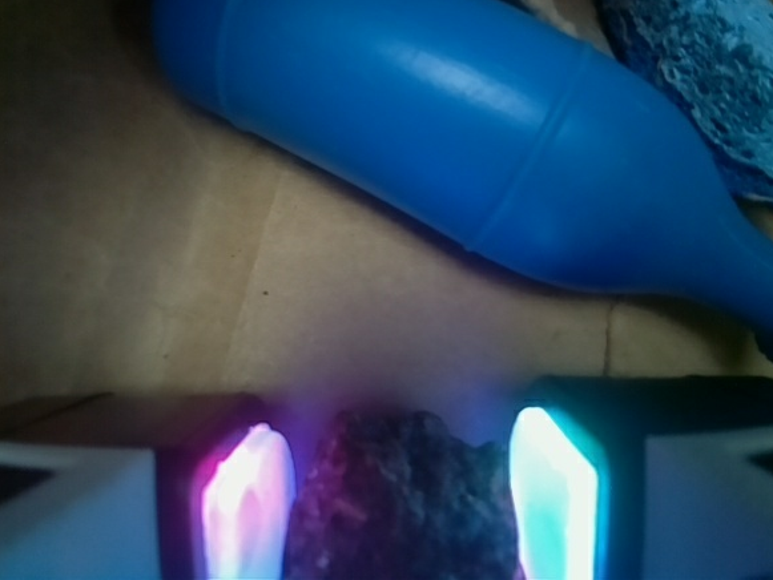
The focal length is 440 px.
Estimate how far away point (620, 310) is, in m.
0.077
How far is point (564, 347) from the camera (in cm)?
7.4
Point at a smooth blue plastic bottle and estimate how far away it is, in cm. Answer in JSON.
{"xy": [480, 120], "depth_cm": 5.3}
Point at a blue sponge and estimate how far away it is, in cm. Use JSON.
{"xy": [684, 17], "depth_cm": 6.9}
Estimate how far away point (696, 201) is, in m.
0.054
